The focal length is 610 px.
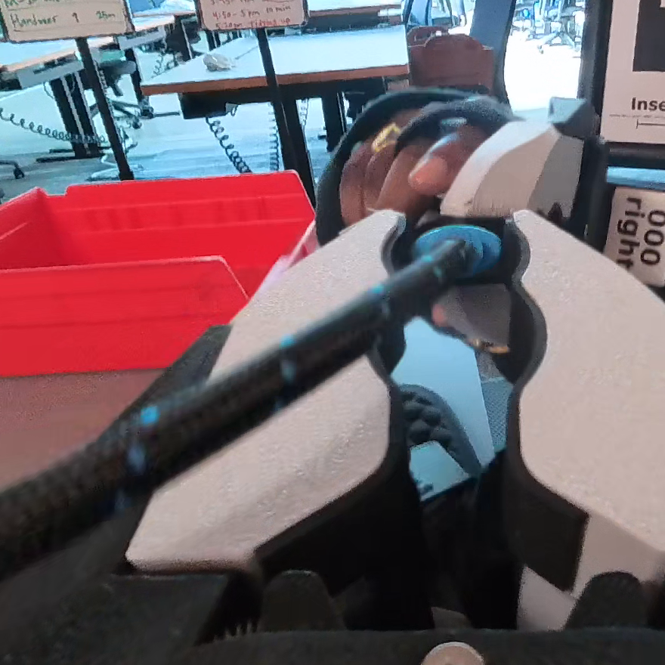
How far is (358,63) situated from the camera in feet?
5.631

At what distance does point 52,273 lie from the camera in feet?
1.646

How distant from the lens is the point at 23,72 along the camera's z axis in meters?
3.216

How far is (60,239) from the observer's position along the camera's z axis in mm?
726

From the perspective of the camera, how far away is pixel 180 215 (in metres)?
0.688

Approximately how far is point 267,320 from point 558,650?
0.205 ft

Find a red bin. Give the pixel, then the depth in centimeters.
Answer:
[88, 277], 50.0 centimeters

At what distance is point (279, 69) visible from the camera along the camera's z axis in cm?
178.7

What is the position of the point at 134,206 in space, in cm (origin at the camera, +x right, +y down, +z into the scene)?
(-19.9, -14.3, 69.2)

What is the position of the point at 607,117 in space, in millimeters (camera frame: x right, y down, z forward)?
(264, -210, 524)

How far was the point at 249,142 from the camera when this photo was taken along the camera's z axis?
13.349 feet

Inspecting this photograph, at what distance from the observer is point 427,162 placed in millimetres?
173

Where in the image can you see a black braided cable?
[63, 473]
